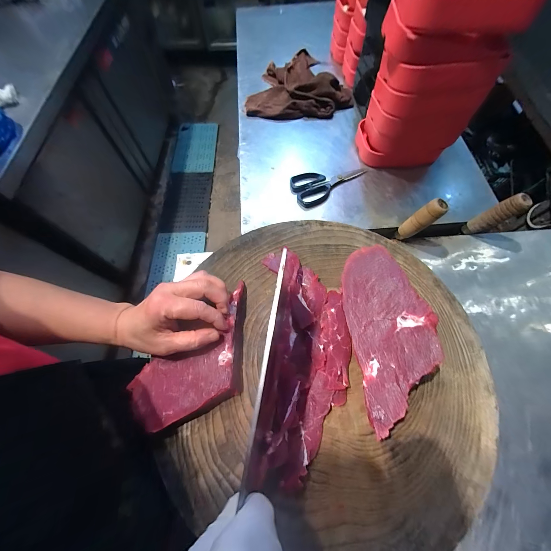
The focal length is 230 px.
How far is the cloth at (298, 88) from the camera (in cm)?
62.3
